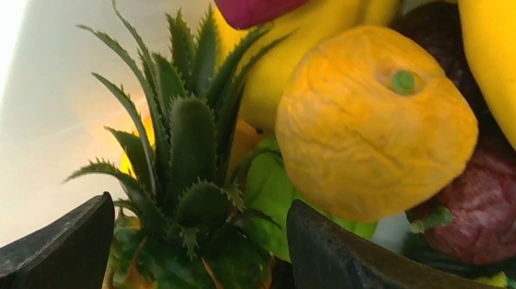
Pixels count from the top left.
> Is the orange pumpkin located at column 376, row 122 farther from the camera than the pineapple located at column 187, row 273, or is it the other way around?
The pineapple
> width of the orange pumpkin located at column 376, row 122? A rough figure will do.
5cm
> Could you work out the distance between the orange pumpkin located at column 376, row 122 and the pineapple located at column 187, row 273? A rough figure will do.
8cm
